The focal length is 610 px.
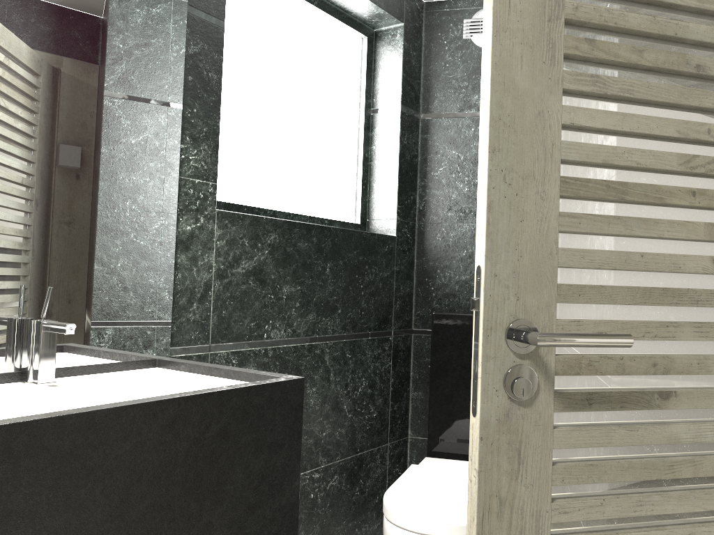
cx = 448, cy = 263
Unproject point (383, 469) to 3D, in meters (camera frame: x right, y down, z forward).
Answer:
(-0.32, 1.00, 2.94)

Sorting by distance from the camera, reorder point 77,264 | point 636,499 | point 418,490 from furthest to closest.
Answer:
point 418,490 > point 77,264 > point 636,499

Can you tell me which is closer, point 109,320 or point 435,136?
point 109,320

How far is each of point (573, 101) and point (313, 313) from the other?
167 centimetres

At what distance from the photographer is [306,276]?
2482mm

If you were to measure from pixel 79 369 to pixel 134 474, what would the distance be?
62 cm

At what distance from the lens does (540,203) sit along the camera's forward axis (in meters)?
1.10

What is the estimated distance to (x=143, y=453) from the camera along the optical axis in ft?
4.02

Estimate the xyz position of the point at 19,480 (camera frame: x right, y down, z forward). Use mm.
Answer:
(-727, 369, 1033)

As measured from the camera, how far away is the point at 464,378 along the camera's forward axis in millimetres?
2829

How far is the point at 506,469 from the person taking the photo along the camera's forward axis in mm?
1069

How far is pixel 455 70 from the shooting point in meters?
3.16

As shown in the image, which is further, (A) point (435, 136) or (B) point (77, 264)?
(A) point (435, 136)

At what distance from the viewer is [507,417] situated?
1.07 m

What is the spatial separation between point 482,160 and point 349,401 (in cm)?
188

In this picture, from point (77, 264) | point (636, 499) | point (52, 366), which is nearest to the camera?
point (636, 499)

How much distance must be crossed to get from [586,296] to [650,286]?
0.15 metres

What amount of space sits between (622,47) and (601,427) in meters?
0.71

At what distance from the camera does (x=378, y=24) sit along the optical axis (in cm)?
308

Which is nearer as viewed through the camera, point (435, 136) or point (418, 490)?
point (418, 490)

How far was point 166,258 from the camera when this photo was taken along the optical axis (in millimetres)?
1894

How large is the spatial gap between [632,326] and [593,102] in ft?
1.42

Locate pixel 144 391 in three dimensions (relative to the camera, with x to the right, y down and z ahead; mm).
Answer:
(-850, 361, 1704)
